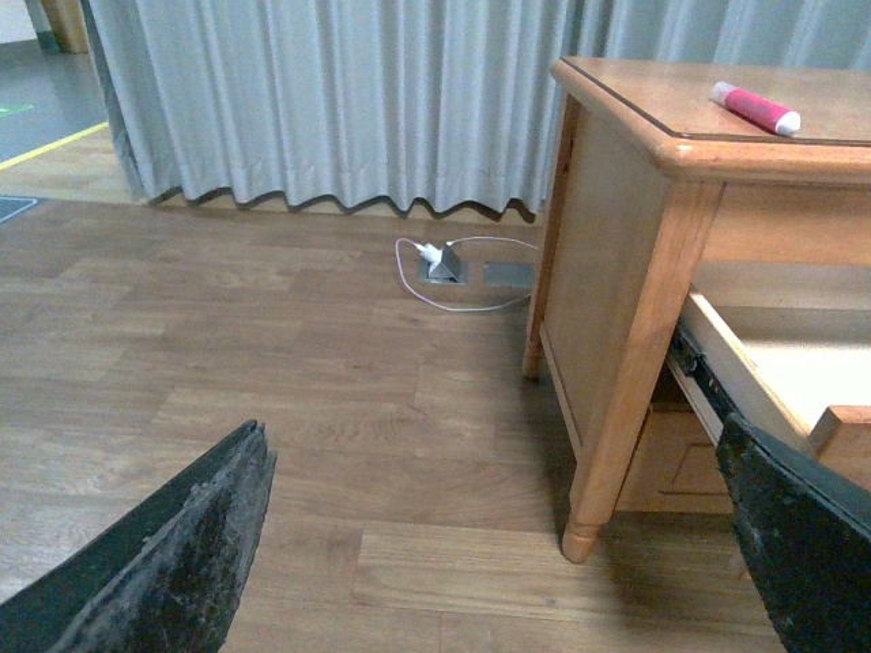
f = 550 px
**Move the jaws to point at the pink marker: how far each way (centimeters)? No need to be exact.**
The offset is 22 cm right and 1 cm up.

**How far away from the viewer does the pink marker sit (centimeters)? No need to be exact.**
The camera is 37 cm from the pink marker.

